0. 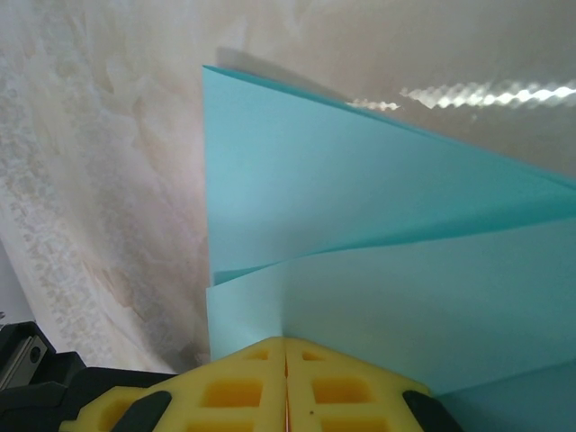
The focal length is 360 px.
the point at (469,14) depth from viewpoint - 4 cm
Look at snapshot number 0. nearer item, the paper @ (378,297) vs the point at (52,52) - the paper @ (378,297)
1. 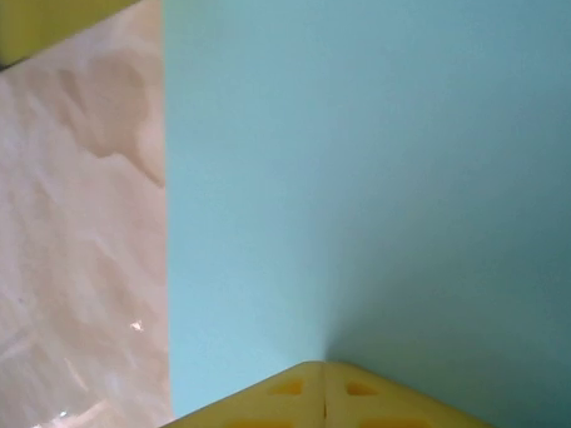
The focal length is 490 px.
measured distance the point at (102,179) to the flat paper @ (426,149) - 9 cm
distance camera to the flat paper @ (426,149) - 7 cm
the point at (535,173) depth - 6 cm
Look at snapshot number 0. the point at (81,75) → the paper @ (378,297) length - 12 cm
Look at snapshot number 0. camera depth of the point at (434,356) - 6 cm
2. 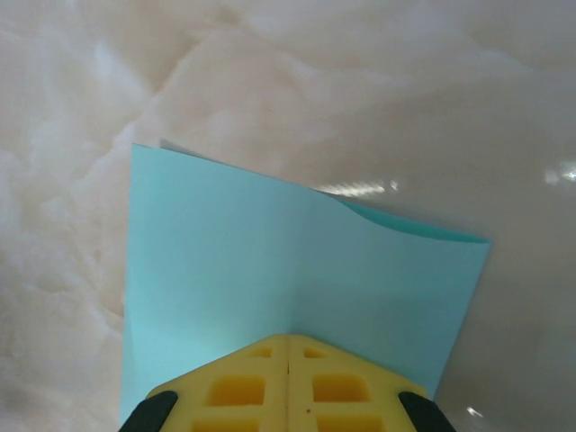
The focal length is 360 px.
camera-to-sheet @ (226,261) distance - 9 cm
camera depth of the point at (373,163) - 8 cm
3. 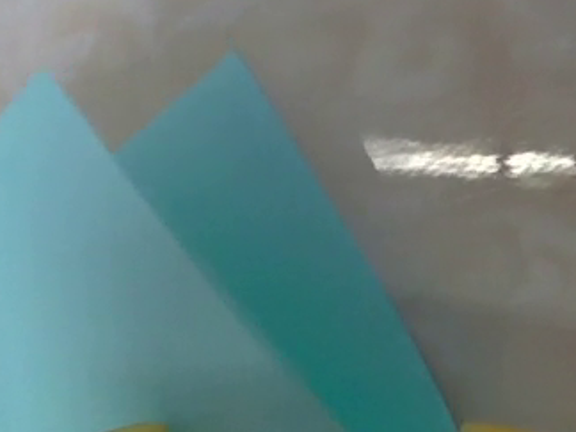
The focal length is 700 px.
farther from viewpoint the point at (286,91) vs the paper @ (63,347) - the paper @ (63,347)
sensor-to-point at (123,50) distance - 12 cm
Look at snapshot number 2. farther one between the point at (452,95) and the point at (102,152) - the point at (102,152)
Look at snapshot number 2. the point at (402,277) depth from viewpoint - 8 cm
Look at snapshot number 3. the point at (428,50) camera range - 10 cm
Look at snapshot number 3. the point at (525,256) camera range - 10 cm
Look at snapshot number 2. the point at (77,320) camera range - 13 cm
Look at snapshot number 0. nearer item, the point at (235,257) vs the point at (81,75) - the point at (235,257)
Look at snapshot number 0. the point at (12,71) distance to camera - 18 cm
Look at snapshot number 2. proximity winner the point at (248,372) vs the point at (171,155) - the point at (248,372)
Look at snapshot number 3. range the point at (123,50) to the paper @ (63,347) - 6 cm
